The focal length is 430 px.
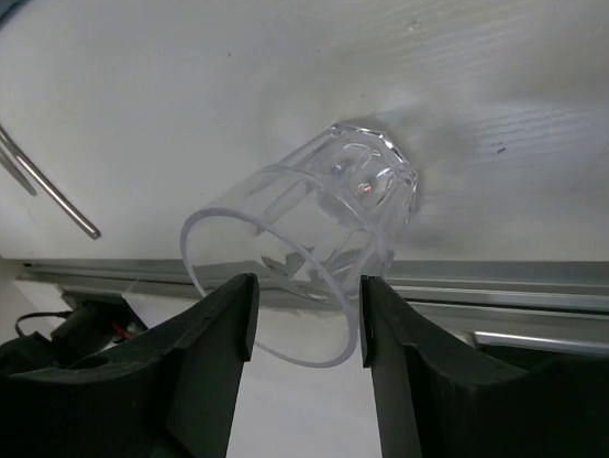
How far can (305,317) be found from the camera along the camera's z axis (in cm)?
32.8

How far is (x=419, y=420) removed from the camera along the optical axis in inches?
2.54

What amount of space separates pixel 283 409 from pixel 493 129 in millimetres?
401

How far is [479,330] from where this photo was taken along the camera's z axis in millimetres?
242

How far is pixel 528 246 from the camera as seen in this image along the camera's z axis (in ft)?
0.64

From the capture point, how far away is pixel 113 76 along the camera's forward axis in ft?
0.93

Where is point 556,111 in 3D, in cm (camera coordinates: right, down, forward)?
(9.4, -4.4, 15.5)

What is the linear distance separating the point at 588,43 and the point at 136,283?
0.47 m

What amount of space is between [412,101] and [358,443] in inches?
14.24

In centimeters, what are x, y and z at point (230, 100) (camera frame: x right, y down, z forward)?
(-4.1, -7.1, 24.2)

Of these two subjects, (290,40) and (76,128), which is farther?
(76,128)

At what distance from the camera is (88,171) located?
386 millimetres

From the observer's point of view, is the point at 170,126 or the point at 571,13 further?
the point at 170,126

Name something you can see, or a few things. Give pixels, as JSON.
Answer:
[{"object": "glass", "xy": [314, 227]}]

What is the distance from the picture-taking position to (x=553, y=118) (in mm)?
157

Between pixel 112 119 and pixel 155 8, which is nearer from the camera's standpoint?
pixel 155 8

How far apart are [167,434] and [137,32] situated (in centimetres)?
23.8

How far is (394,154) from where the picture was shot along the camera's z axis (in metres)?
0.20
